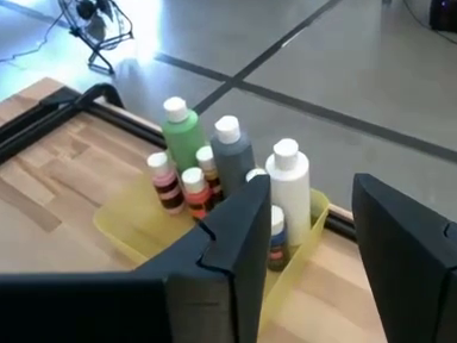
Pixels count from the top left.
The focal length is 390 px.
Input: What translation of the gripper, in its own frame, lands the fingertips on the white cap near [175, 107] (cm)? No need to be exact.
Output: left by 15 / down by 9 / forward by 37
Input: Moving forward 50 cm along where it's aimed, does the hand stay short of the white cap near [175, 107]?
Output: no
